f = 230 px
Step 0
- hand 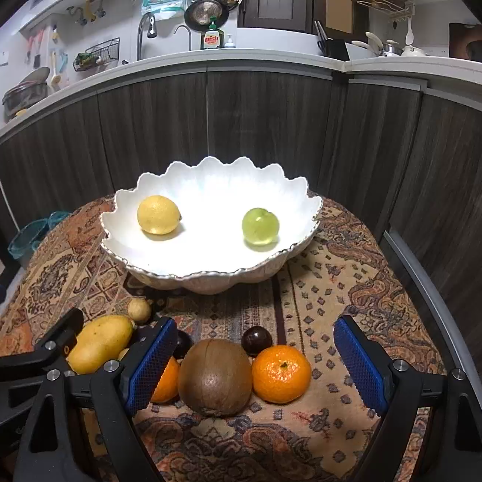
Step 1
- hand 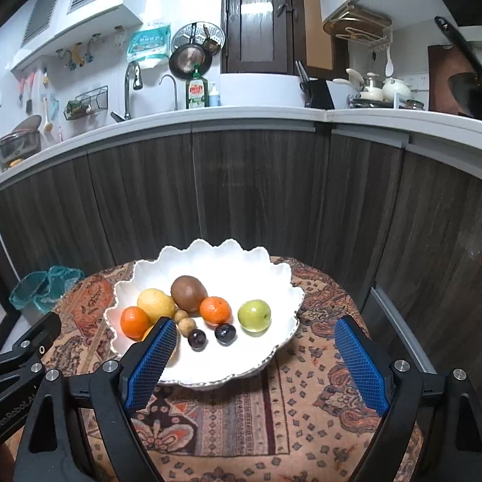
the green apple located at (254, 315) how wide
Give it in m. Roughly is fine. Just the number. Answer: 0.05
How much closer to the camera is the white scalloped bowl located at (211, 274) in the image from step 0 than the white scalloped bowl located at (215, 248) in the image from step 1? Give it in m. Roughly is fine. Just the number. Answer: 0.25
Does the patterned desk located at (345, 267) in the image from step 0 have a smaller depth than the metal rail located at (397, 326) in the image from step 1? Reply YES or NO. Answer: YES
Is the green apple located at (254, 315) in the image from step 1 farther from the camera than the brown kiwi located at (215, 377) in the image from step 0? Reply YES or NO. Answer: YES
